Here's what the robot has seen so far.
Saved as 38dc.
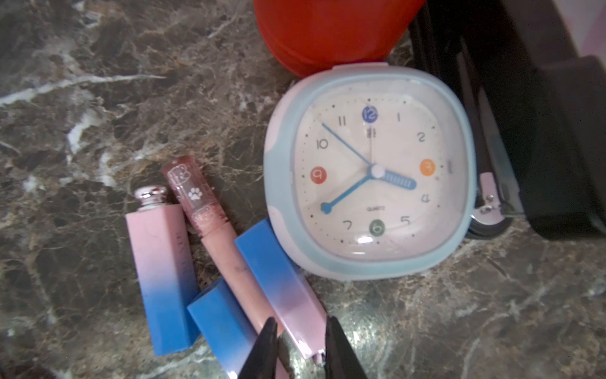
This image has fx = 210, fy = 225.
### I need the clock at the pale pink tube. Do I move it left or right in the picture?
left

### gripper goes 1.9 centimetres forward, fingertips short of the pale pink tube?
yes

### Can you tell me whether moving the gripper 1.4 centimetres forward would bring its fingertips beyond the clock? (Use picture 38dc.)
no

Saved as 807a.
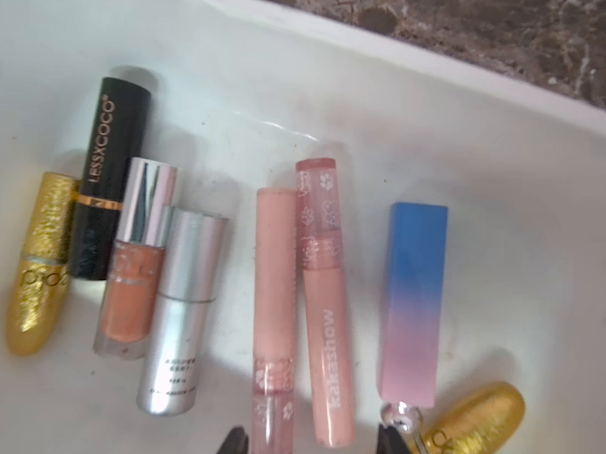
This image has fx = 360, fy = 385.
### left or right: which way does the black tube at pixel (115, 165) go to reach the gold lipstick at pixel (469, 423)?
right

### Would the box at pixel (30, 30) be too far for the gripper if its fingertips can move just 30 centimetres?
no

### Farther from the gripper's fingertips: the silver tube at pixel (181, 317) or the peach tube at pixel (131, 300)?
peach tube

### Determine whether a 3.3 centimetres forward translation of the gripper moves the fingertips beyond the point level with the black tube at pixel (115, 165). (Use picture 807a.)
no

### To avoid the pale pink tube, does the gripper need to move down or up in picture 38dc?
down

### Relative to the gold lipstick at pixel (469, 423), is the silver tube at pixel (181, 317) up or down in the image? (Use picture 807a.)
up

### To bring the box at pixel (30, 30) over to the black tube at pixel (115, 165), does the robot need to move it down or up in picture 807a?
down

